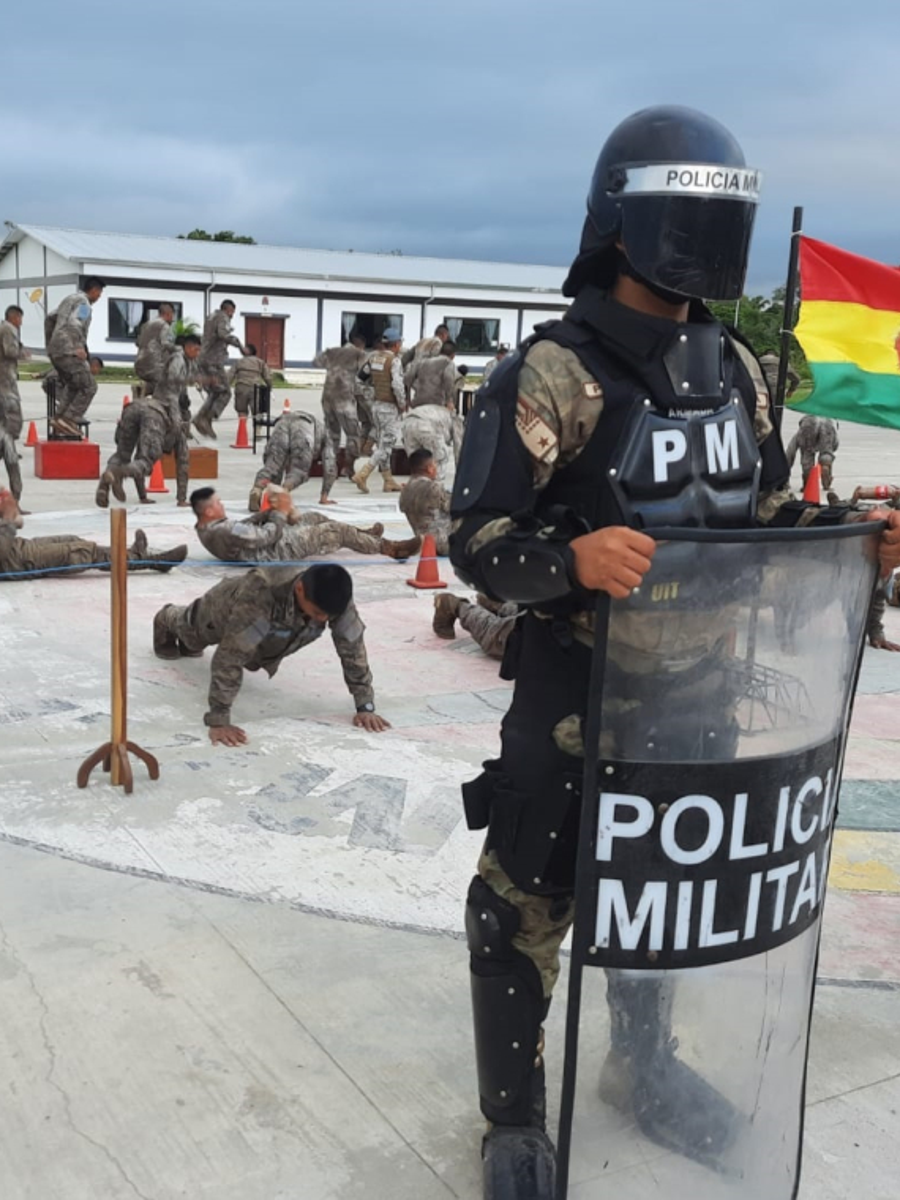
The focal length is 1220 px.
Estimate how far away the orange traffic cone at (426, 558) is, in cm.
864.8
